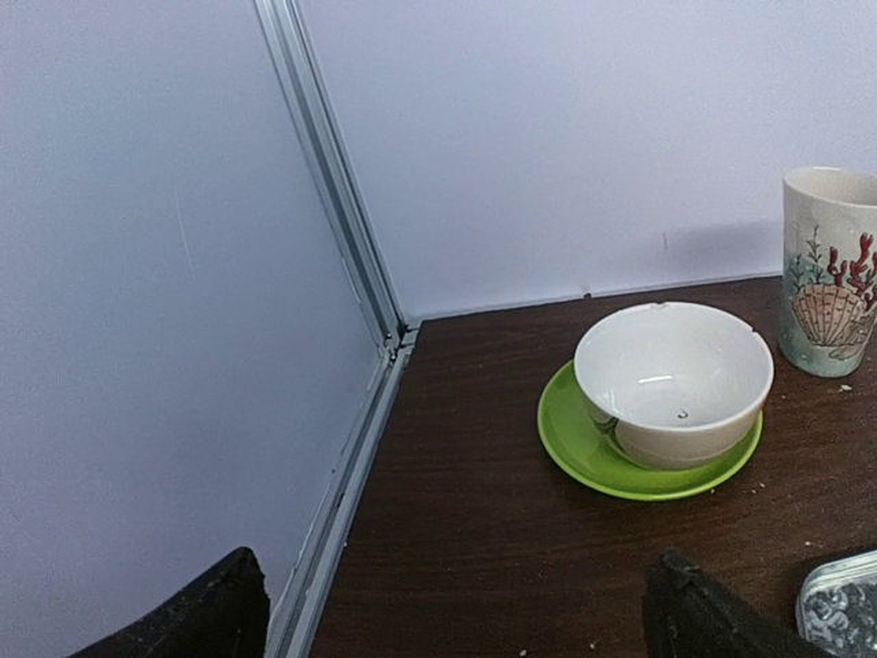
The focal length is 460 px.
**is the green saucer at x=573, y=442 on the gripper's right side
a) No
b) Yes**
b

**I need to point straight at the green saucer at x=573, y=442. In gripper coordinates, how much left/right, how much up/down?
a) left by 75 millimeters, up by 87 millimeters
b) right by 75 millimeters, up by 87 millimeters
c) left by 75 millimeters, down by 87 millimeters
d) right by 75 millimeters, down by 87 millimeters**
d

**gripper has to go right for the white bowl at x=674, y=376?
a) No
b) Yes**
b

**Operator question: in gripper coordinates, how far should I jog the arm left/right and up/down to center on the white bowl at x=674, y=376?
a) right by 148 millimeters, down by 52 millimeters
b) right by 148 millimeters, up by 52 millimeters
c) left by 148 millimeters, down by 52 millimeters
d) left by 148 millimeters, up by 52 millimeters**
a

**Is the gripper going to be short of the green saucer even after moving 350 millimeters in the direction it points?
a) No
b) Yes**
a

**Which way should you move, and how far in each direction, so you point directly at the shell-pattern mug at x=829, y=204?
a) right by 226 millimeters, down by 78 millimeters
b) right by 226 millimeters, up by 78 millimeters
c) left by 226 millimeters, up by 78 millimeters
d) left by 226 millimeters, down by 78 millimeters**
b

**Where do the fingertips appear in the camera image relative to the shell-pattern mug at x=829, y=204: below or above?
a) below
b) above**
a

